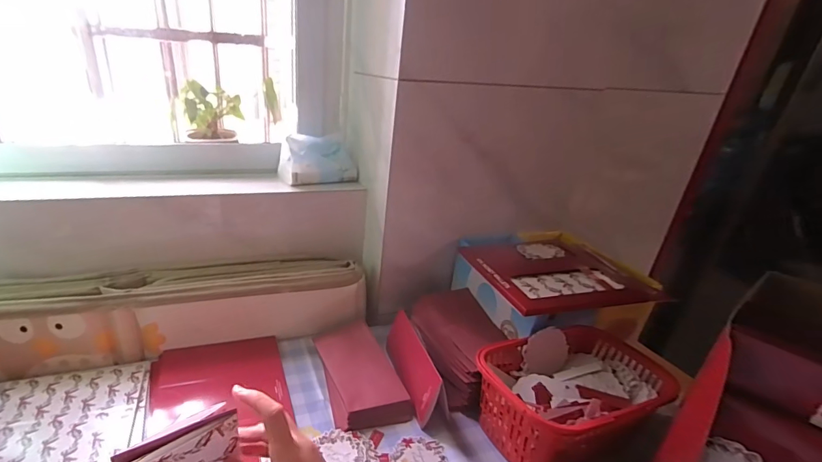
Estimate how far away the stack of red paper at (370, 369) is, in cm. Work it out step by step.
Edges: (351, 323), (378, 427)
Physical span ~ 16.2 cm
Span in pixels = sqrt((378 - 351)**2 + (427 - 323)**2) = 107 px
Focal length ~ 420 px
Distance = focal length * physical span / span in pixels = 420 * 16.2 / 107 = 63.6 cm
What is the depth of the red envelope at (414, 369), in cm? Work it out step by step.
Edges: (400, 311), (423, 428)
Physical span ~ 17.6 cm
Span in pixels = sqrt((423 - 400)**2 + (428 - 311)**2) = 119 px
Distance = focal length * physical span / span in pixels = 420 * 17.6 / 119 = 62.1 cm
